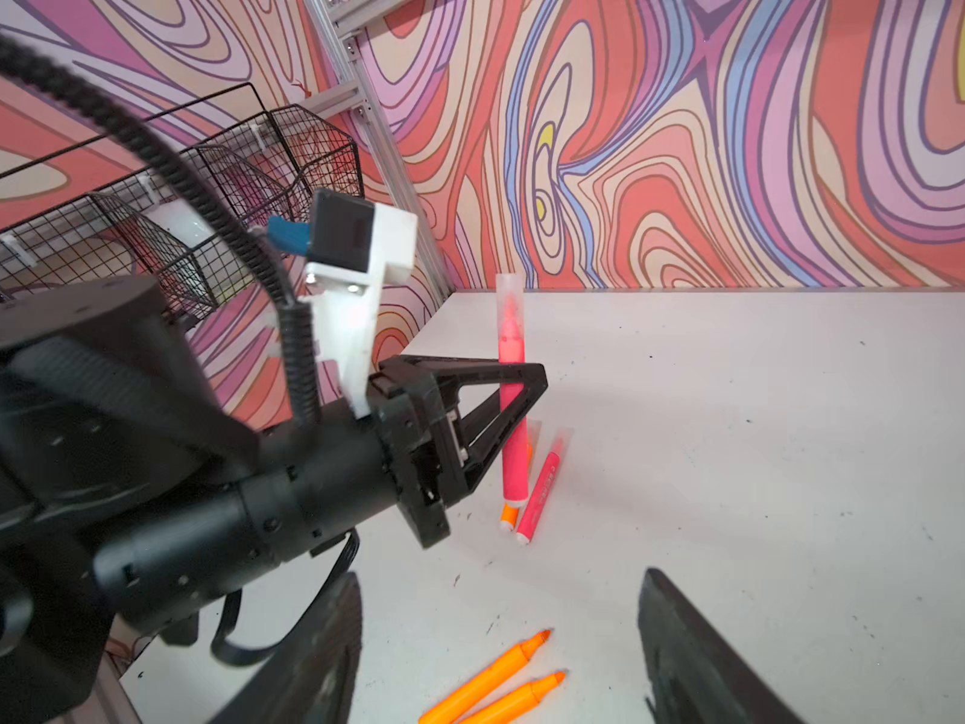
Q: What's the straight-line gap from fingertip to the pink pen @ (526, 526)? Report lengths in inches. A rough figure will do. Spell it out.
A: Thirteen inches
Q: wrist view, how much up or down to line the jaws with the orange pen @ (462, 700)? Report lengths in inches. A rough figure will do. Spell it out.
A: Eleven inches down
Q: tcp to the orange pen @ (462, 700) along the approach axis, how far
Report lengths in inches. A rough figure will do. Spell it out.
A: Four inches
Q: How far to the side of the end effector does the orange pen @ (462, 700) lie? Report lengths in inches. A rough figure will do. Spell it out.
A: One inch left
